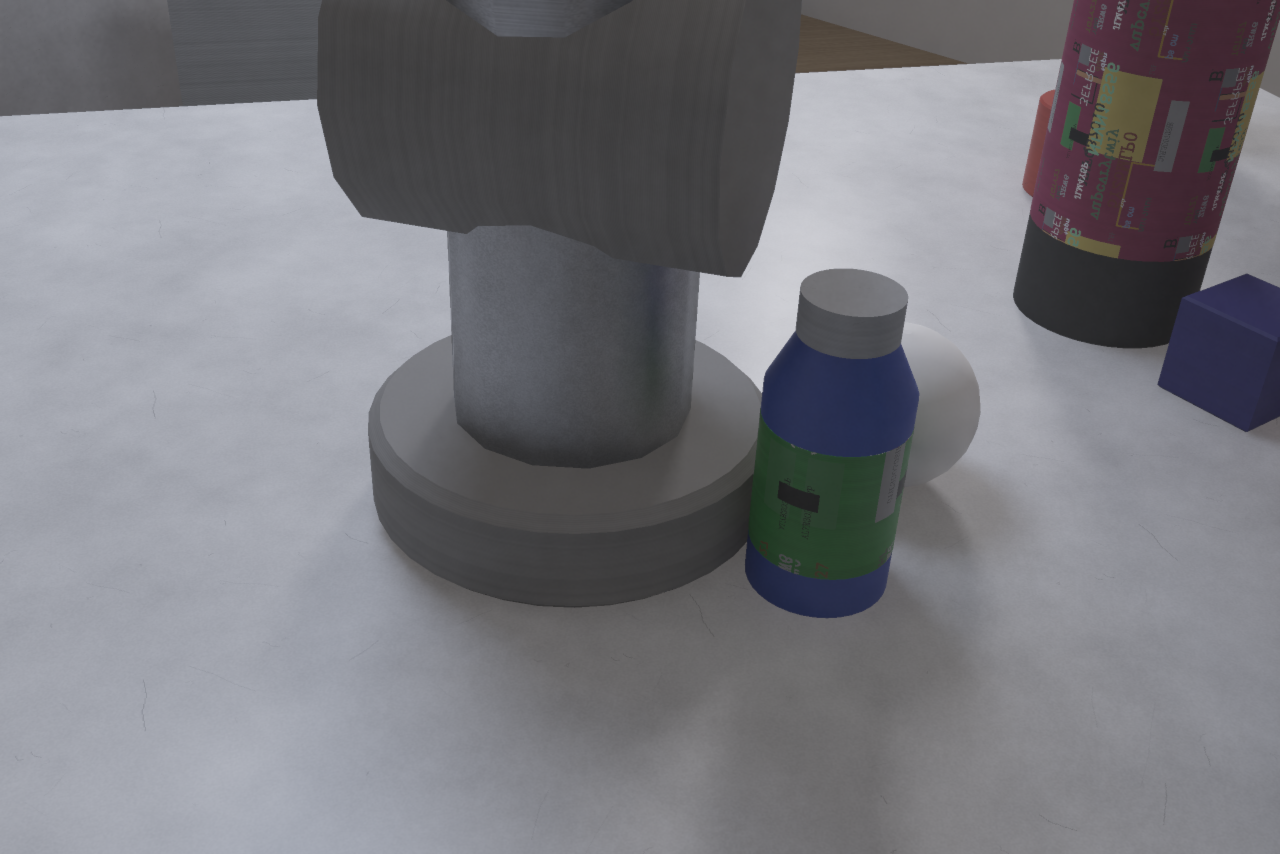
[request] Depth of the bottle at (833, 448) from the viewer? Tell me briefly.
[reply] Looking through the camera, the bottle at (833, 448) is about 37.4 cm away.
[request] Ignore everything else; how wide is the bottle at (833, 448)? Tell me briefly.
[reply] The bottle at (833, 448) is roughly 4.4 cm across.
[request] How big is the bottle at (833, 448) along its longest side? Tell me briefly.
[reply] In the real world, the longest dimension of the bottle at (833, 448) is about 10.6 cm.
[request] the depth at the cube at (1228, 352)? Tell me briefly.
[reply] The cube at (1228, 352) lies at roughly 50.2 cm from the camera.
